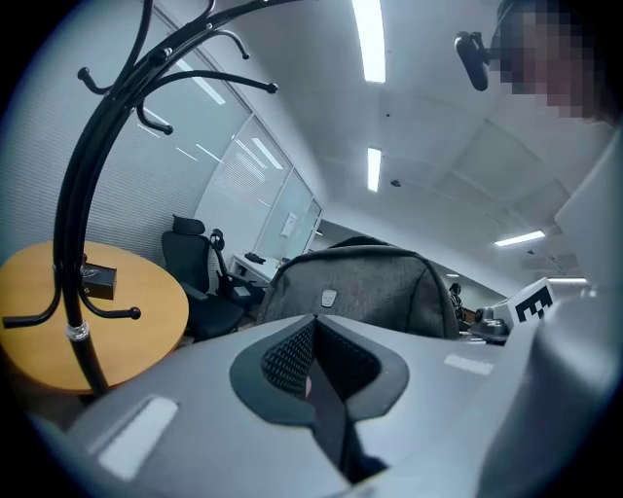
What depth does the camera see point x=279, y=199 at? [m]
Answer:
2.207
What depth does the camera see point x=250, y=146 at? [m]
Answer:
1.365
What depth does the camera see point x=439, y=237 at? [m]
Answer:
2.738
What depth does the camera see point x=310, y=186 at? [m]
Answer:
2.772
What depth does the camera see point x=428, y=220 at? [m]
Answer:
2.841
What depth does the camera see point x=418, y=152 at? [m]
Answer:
1.920
